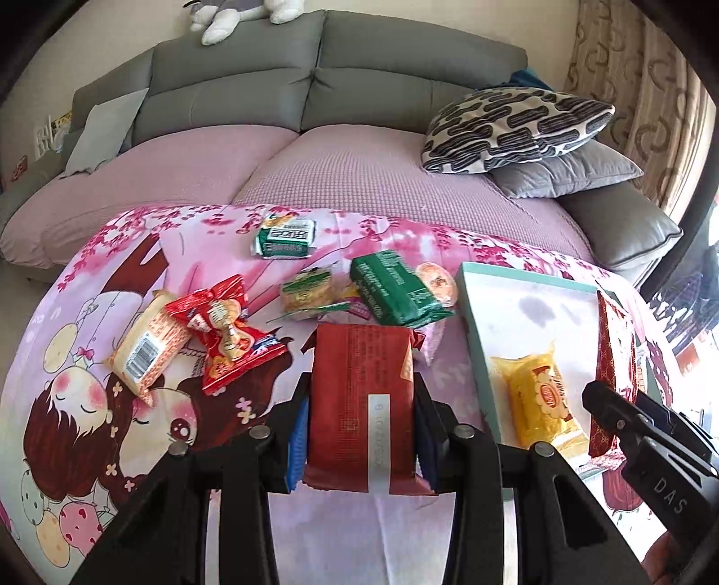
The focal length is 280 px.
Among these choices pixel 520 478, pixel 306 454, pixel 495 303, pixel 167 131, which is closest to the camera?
pixel 520 478

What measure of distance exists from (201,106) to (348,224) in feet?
2.843

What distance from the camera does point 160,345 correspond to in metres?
0.178

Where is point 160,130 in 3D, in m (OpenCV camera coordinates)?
(-0.749, -0.680, 0.673)

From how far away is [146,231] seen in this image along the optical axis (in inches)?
11.75

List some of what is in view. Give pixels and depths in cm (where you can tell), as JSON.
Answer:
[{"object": "silver seam strip", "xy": [379, 446], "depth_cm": 9.2}, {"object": "grey sofa", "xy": [360, 68]}, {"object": "crumpled red wrapper", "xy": [225, 333], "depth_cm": 18.8}, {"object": "dark green packet", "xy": [391, 288], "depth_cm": 20.5}, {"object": "black-and-white patterned cushion", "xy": [512, 126], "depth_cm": 36.5}, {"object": "yellow wrapped cake", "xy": [539, 401], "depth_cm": 16.0}]

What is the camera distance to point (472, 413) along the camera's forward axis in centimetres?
20.1

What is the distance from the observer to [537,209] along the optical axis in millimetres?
448

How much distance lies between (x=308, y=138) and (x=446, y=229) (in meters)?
0.495

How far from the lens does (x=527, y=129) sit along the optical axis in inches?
13.73

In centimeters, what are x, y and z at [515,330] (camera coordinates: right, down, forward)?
(16.5, 2.2, 25.6)

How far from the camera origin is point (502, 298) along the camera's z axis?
28.5cm

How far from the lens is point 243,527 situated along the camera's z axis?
0.143ft

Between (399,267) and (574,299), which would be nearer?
(399,267)

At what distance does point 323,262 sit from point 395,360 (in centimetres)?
20.9

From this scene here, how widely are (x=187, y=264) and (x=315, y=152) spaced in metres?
0.389

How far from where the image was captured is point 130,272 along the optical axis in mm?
241

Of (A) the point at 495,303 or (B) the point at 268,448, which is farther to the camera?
(A) the point at 495,303
